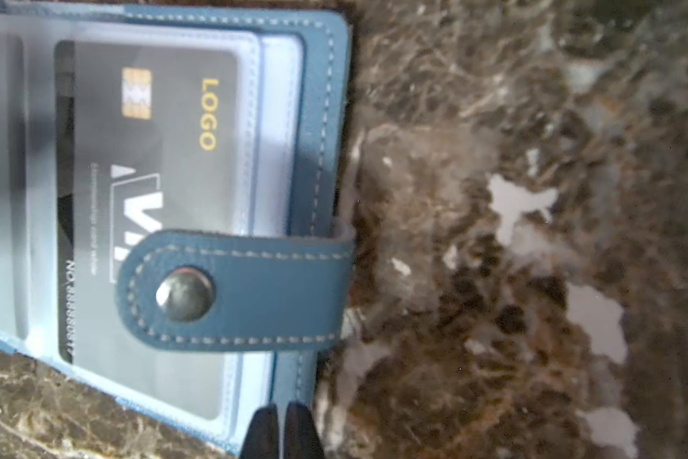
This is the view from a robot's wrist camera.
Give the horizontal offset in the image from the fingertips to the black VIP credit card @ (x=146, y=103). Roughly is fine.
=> Should be 3 centimeters to the left.
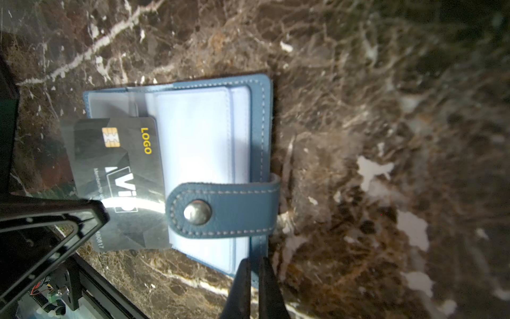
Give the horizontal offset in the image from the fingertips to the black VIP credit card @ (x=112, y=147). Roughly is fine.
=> Should be 8 centimeters to the left.
